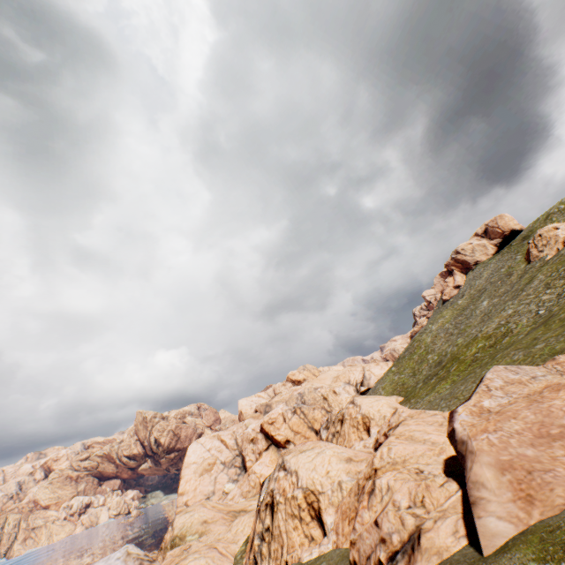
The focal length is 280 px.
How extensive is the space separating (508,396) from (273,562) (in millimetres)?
18808

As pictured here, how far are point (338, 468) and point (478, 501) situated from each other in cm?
1495

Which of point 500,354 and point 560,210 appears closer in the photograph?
point 500,354

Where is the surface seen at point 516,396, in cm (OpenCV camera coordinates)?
(1096, 537, 1327)

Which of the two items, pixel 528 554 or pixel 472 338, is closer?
pixel 528 554

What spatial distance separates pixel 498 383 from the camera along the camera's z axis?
1474 centimetres

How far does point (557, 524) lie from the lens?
521 centimetres

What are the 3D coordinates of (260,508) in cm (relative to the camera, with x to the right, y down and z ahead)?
(-175, 1836, 2291)

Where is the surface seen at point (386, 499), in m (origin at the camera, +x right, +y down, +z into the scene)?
(4.64, 9.70, 12.64)

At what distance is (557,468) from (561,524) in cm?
323

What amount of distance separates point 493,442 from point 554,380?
27.8ft

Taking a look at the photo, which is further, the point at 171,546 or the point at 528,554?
the point at 171,546

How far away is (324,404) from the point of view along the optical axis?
7500 centimetres

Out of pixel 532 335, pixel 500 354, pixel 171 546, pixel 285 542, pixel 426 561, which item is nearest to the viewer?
pixel 426 561

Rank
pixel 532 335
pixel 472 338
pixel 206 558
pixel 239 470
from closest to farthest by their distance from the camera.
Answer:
pixel 206 558 → pixel 532 335 → pixel 472 338 → pixel 239 470

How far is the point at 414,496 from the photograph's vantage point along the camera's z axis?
11.3 meters

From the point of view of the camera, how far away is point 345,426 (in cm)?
3481

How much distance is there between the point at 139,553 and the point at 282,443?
2384 inches

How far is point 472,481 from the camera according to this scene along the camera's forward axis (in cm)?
841

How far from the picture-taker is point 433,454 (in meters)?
15.7

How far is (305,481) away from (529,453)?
16.2 metres

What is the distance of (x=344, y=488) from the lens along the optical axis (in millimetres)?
18406

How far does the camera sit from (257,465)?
2635 inches
